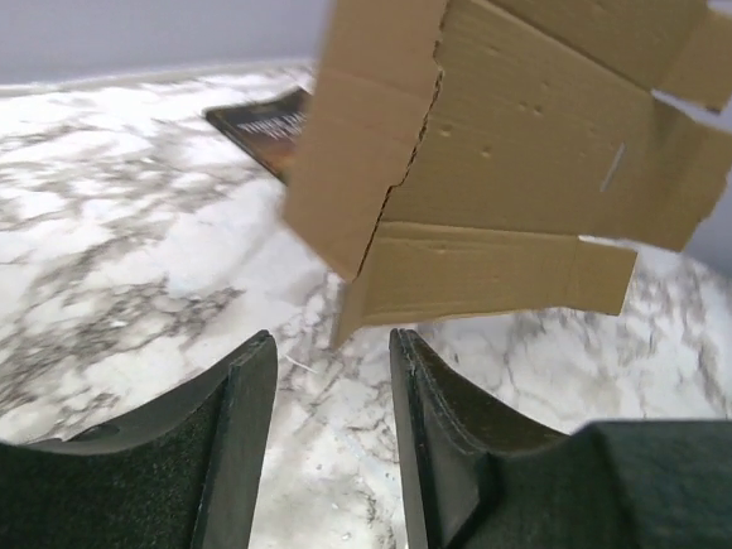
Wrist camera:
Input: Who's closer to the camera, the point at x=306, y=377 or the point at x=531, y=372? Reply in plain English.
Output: In this photo, of the point at x=306, y=377 and the point at x=531, y=372, the one closer to the camera is the point at x=306, y=377.
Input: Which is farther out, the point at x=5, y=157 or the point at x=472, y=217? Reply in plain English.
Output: Between the point at x=472, y=217 and the point at x=5, y=157, the one that lies farther from the camera is the point at x=5, y=157.
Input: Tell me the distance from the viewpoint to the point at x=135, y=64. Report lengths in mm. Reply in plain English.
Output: From the viewpoint of this photo, the point at x=135, y=64 is 597 mm away.
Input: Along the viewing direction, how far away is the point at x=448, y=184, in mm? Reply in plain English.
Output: The distance between the lens and the point at x=448, y=184 is 218 mm.
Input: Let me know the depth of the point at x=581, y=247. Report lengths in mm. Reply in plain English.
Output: Relative to the camera, the point at x=581, y=247 sits at a depth of 298 mm.
